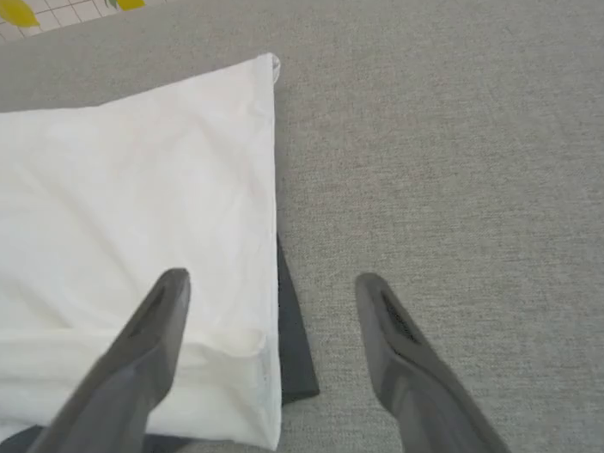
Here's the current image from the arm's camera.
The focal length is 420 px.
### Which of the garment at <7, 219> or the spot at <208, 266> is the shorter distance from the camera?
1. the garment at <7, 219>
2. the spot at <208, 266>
2.

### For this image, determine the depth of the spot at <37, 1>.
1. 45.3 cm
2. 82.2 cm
2.

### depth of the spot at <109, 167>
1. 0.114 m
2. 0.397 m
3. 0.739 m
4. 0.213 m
4.

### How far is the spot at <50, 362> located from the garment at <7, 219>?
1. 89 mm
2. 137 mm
1.

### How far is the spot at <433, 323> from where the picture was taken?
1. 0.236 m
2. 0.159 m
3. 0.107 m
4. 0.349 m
2.

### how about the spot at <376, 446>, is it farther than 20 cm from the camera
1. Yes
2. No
2.

